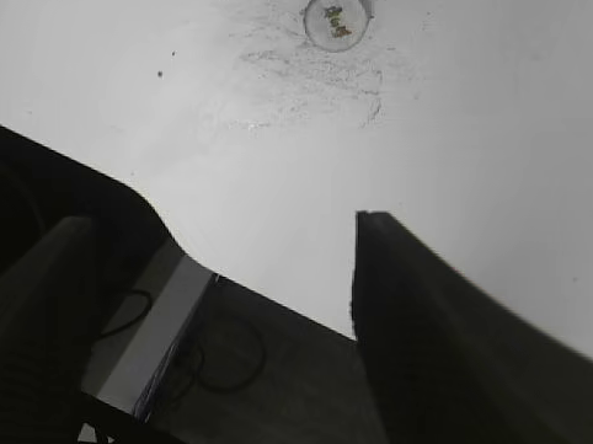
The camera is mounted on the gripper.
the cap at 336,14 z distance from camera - 28.2cm
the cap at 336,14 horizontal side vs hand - Right
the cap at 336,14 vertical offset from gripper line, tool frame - Up by 0.8cm
